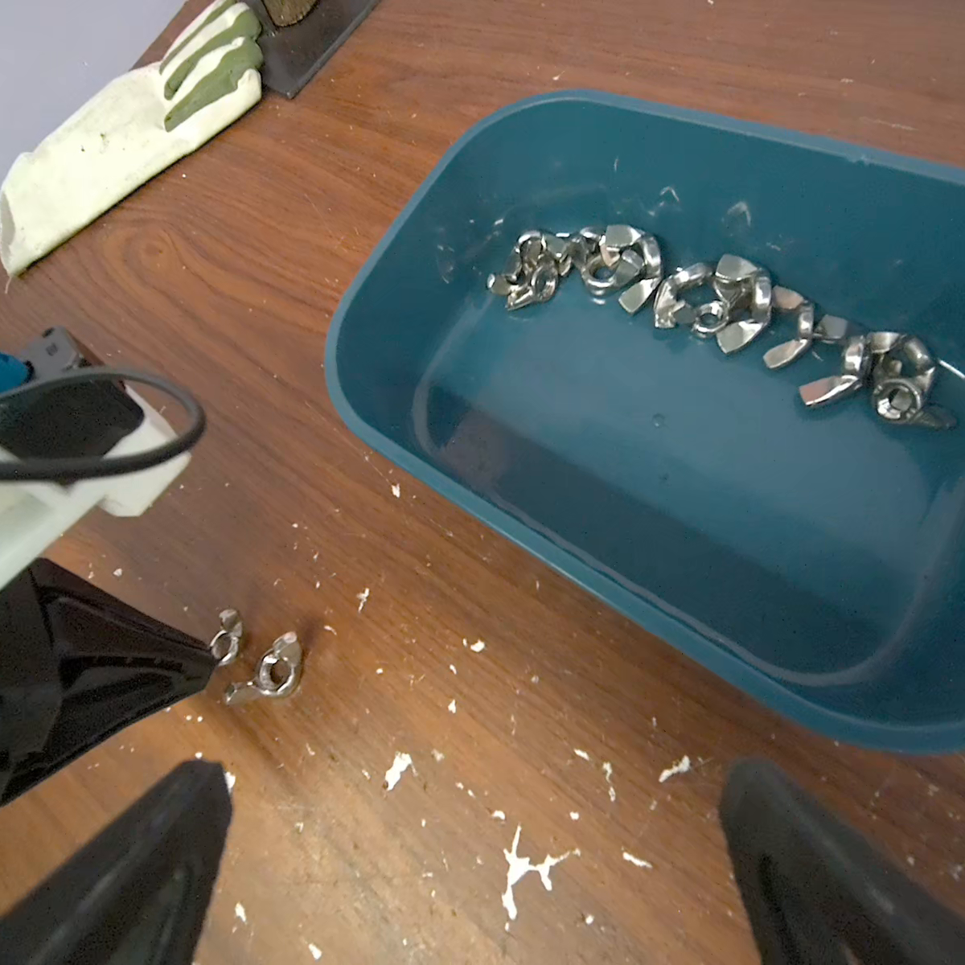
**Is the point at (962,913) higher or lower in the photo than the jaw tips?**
Lower

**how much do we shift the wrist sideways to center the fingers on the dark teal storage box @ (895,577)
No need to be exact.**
Right: 16 centimeters

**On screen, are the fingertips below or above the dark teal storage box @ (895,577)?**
Below

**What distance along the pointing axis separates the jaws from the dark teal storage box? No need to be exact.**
10 centimeters

